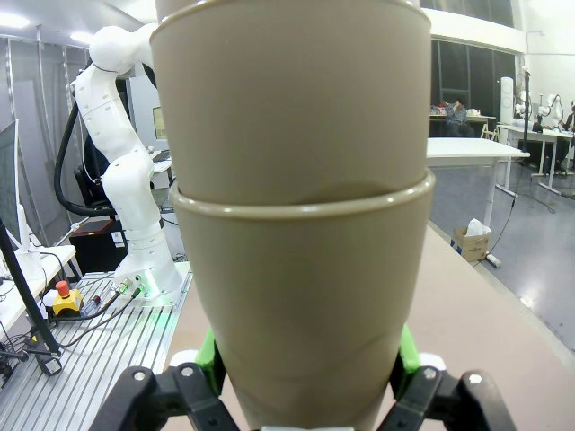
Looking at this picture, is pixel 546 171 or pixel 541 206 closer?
pixel 541 206

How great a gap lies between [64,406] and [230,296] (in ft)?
2.329

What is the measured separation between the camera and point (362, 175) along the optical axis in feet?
0.211

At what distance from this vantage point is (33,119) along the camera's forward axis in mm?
2983

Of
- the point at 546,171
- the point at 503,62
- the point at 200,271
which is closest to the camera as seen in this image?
the point at 200,271

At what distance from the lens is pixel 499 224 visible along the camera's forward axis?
276.1 cm

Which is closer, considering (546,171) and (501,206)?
(501,206)

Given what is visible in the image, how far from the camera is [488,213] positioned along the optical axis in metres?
2.315

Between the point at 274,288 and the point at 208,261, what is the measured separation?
0.018m

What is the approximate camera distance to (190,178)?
7.3 centimetres

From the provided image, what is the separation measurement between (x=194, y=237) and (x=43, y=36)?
15.823 feet

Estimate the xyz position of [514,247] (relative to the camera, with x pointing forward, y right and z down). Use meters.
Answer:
(2.305, 1.974, 0.169)

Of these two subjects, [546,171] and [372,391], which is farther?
[546,171]

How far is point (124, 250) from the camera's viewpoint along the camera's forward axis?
2.195m

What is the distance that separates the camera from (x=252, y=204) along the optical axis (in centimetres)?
6.7

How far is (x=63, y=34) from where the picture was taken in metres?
3.132

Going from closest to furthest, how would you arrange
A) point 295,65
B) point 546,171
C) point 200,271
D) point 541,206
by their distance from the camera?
1. point 295,65
2. point 200,271
3. point 541,206
4. point 546,171

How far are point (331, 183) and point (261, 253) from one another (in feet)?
0.070

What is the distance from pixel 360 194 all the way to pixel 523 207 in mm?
4096

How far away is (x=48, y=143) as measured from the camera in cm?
334.9

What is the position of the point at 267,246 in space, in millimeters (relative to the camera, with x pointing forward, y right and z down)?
(68, -4, 4)

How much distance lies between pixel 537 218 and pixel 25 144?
5961mm

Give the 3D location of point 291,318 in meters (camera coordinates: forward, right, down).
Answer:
(0.077, 0.001, 0.022)
